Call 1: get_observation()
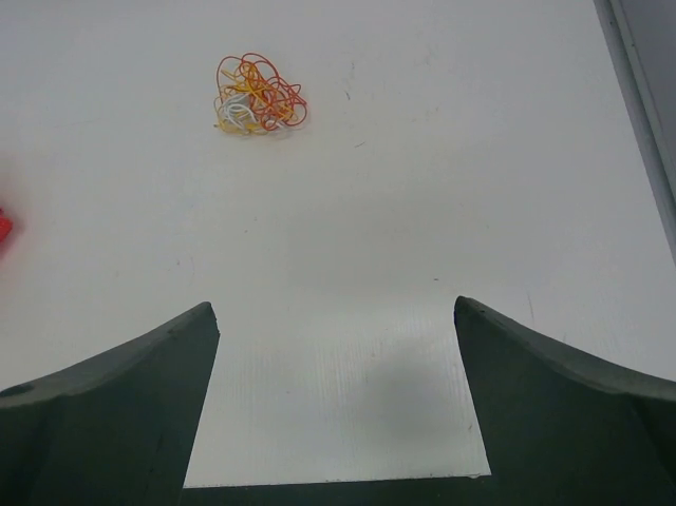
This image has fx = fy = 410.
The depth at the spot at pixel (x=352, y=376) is 0.40 meters.
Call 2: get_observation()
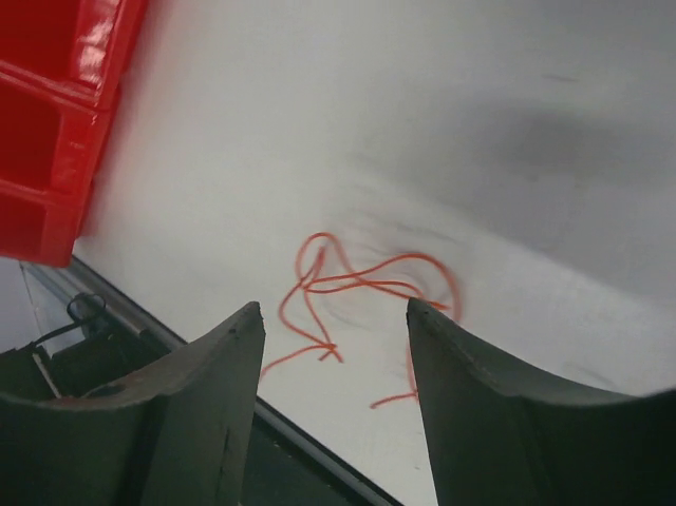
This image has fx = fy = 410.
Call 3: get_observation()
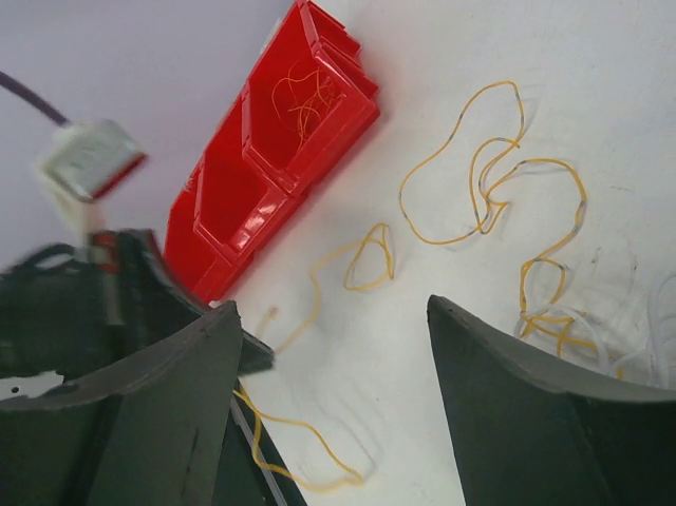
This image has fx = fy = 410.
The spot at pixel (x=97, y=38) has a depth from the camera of 0.61 meters.
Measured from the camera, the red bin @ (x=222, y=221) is 0.48 meters away.
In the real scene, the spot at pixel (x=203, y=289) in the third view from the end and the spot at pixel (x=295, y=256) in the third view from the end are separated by 0.11 meters, point to point.
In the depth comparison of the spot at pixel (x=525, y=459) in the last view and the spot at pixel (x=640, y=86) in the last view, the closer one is the spot at pixel (x=525, y=459) in the last view.
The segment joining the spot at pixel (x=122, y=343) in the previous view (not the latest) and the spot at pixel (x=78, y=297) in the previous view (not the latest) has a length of 0.10 meters.
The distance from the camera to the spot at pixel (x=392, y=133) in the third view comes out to 0.35 meters.
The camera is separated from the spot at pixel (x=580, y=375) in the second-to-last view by 0.18 meters.
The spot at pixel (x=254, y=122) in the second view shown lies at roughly 0.24 meters from the camera.
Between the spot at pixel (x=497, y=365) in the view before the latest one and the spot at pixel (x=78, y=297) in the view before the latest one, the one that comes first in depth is the spot at pixel (x=497, y=365) in the view before the latest one.
